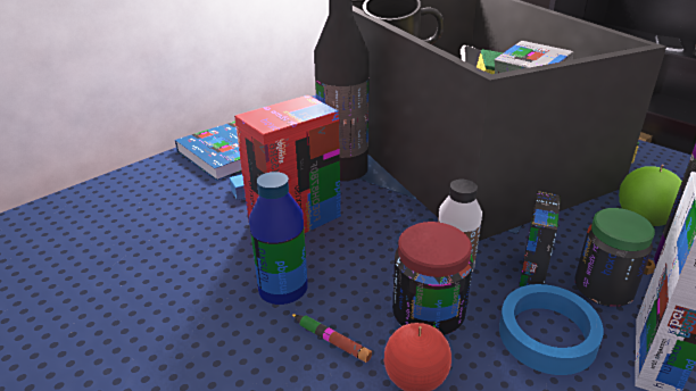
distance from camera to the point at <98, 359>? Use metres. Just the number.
0.53
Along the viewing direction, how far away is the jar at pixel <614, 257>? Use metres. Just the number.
0.52
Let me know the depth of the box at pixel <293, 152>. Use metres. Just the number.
0.62
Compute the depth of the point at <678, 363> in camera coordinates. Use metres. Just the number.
0.44
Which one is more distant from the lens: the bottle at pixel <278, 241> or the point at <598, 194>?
point at <598, 194>
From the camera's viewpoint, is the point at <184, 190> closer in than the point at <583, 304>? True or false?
False.
